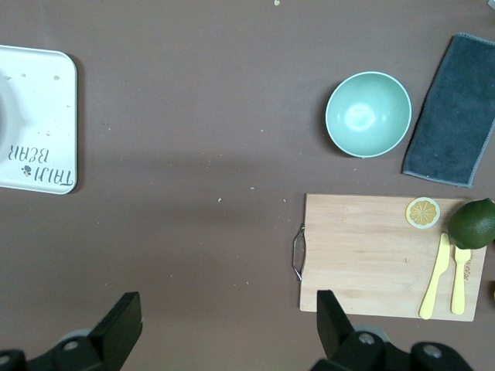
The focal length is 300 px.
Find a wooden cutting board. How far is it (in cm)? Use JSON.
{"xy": [366, 255], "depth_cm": 55.6}
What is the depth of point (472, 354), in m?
0.585
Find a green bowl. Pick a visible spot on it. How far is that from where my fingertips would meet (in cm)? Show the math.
Where the fingertips would meet: at (229, 295), depth ≈ 16.4 cm
Green bowl: at (368, 108), depth ≈ 50.8 cm
Ahead = object depth − fingertip depth = 50.8 − 16.4 = 34.4 cm
Right of the fingertips ≈ 21.4 cm
Down from the fingertips ≈ -19.3 cm
Distance = √(ahead² + right² + down²) = √(34.4² + 21.4² + (-19.3)²) = 44.9 cm
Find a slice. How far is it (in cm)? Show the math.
Location: (423, 209)
Edges: (406, 212), (439, 212)
Apparent size = 439 − 406 = 33 px
Physical size ≈ 5.8 cm
Distance = focal length × physical size ÷ apparent size = 300 × 5.8 ÷ 33 = 52.7 cm
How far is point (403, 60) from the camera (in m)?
0.501
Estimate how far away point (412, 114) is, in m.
0.515
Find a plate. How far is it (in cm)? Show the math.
Location: (39, 79)
Edges: (38, 49), (38, 191)
Apparent size = 191 − 49 = 142 px
Physical size ≈ 26.8 cm
Distance = focal length × physical size ÷ apparent size = 300 × 26.8 ÷ 142 = 56.6 cm
